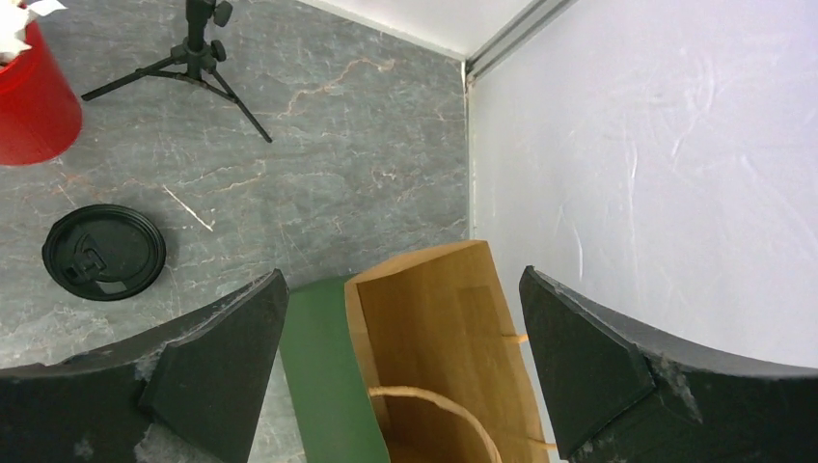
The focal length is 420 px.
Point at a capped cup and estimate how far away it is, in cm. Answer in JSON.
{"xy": [104, 252], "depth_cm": 39.5}
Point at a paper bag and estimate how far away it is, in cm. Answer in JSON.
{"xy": [434, 338], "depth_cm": 37.1}
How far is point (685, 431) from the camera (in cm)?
6.3
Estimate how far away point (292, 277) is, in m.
0.494
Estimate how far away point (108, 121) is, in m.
0.435
